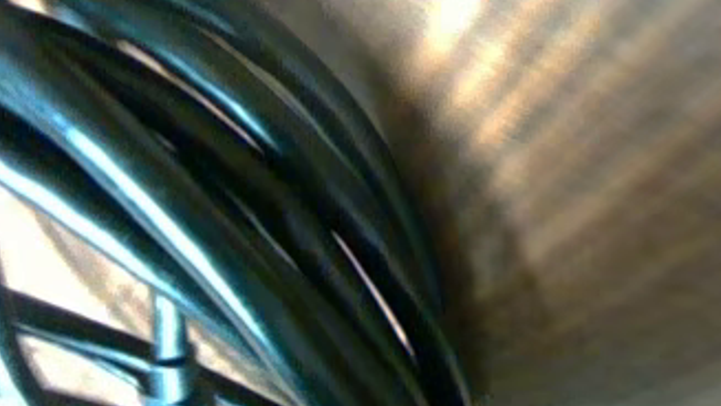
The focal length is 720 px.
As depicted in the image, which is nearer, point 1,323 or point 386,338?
point 386,338

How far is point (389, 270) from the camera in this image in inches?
3.01

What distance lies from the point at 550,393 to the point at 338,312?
1.24 inches

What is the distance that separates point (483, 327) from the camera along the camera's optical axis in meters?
0.086

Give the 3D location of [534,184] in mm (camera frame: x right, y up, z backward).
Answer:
(17, 2, -68)

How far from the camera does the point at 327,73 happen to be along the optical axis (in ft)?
0.241

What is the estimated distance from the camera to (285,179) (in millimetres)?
73

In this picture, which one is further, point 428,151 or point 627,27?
point 428,151

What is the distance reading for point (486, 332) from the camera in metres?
0.086

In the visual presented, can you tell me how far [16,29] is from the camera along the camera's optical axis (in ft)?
0.219

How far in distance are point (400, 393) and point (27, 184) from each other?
0.040 metres

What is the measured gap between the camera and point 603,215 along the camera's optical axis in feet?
0.214

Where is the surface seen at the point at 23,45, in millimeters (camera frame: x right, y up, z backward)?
(-29, 14, -66)

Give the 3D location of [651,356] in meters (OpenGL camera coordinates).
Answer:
(0.031, -0.016, -0.072)

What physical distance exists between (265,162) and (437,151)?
17 mm

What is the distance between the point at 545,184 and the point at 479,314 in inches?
0.94

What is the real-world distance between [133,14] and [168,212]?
21mm

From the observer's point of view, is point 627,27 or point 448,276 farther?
point 448,276

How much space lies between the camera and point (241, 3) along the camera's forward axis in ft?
0.237

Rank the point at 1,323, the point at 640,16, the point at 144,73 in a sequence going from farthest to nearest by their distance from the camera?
the point at 1,323, the point at 144,73, the point at 640,16

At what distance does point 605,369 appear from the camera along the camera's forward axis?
78 mm

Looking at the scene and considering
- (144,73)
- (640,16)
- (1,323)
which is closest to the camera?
(640,16)
